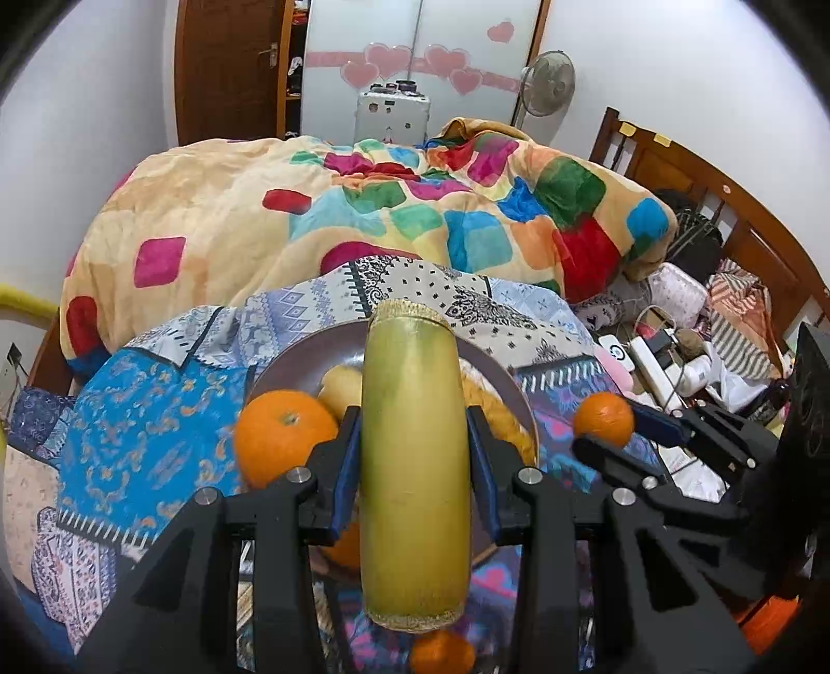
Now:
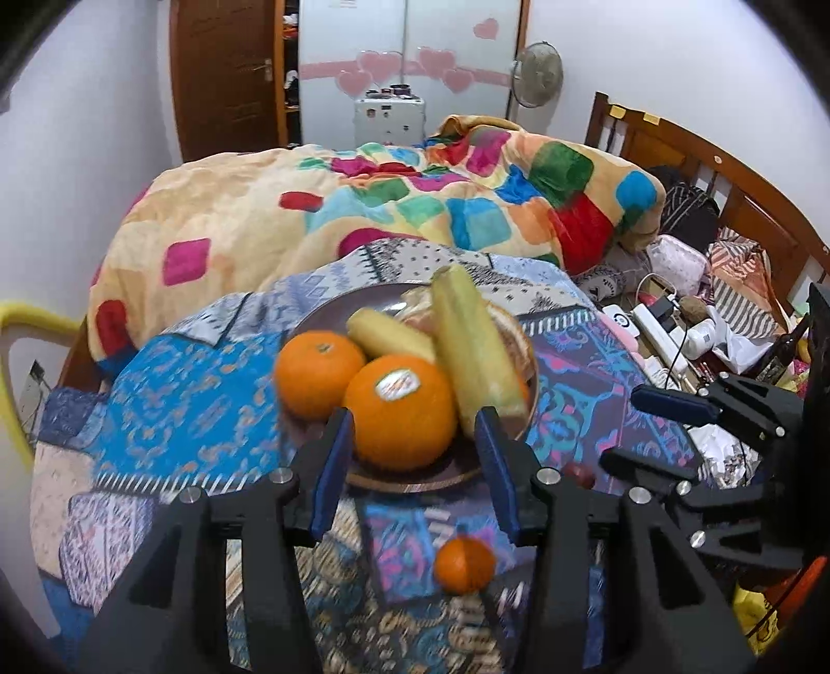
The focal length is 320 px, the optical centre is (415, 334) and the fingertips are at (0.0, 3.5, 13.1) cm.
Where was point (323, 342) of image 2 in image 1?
[290, 412]
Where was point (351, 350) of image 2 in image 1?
[320, 417]
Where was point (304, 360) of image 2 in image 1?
[266, 435]
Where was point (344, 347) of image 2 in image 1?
[311, 417]
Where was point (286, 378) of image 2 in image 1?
[246, 453]
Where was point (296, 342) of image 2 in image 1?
[259, 405]
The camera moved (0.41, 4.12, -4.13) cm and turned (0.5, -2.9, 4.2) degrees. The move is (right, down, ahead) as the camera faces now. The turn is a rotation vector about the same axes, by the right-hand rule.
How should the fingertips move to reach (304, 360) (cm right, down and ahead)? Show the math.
Same point in image 1: (266, 435)
Lens distortion: too large to triangulate
Estimated depth ≈ 18.8 cm
Right of the camera ≈ -6.8 cm
Down from the camera ≈ 1.6 cm
From the fingertips = (right, down, depth) − fingertips = (-6.8, 1.6, 18.8) − (0.0, 3.5, 13.1) = (-6.8, -1.9, 5.7) cm
Between the fingers? no
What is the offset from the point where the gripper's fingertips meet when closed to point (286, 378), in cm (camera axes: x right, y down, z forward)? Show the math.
Same point in image 1: (246, 453)
Lens distortion: too large to triangulate
Estimated depth ≈ 18.7 cm
Right of the camera ≈ -8.1 cm
Down from the camera ≈ 2.8 cm
From the fingertips = (right, down, depth) − fingertips = (-8.1, 2.8, 18.7) − (0.0, 3.5, 13.1) = (-8.1, -0.7, 5.6) cm
Between the fingers? no
